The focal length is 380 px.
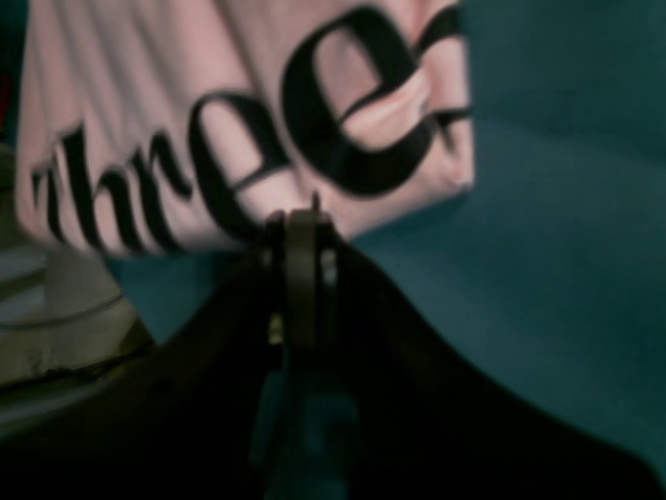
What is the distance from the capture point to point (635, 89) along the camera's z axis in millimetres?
77

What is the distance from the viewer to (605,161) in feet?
0.271

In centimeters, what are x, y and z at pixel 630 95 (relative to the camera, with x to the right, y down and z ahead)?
(5.8, -3.0, 7.8)

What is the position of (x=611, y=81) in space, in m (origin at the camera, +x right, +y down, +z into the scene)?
(0.056, -0.034, 0.080)

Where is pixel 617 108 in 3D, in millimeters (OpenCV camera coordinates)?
(57, -28, 80)

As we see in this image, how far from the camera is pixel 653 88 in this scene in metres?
0.075

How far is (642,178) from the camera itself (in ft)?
0.257

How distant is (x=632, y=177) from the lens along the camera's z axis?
7.9 centimetres

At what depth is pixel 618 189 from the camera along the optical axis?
81 mm

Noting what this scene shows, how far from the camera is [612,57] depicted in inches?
3.13

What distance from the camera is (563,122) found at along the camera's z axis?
0.087 m

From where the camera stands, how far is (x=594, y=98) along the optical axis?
0.270 ft
